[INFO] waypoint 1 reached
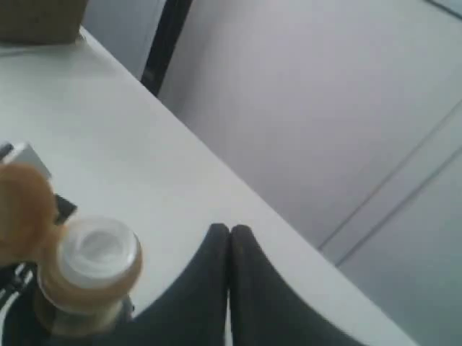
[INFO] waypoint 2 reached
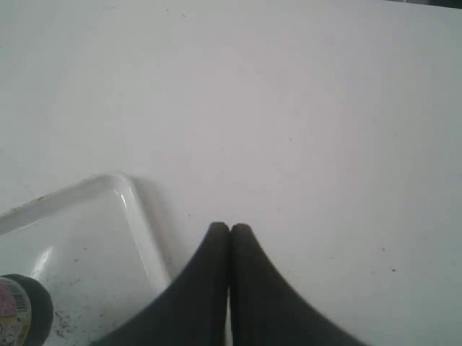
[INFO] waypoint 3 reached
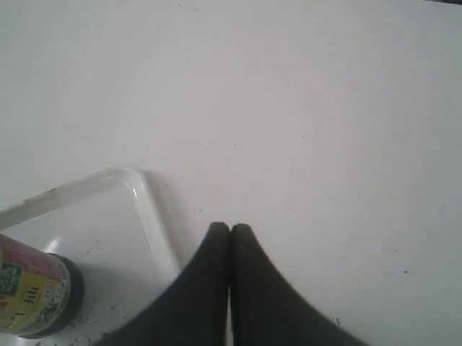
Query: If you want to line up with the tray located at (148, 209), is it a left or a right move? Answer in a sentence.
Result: The answer is left.
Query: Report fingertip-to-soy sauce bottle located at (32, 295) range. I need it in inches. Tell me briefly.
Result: My estimate: 7.0 inches.
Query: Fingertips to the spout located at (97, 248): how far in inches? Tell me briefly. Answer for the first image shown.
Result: roughly 2.2 inches
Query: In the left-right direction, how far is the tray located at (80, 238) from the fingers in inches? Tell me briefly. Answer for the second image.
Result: 5.4 inches left, roughly.
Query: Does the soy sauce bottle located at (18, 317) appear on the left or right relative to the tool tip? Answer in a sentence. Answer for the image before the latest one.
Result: The answer is left.
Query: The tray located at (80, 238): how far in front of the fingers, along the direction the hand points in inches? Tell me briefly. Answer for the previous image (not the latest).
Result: Roughly 7.5 inches.
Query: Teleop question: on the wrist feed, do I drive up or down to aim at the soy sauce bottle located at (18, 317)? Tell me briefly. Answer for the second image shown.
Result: Down.
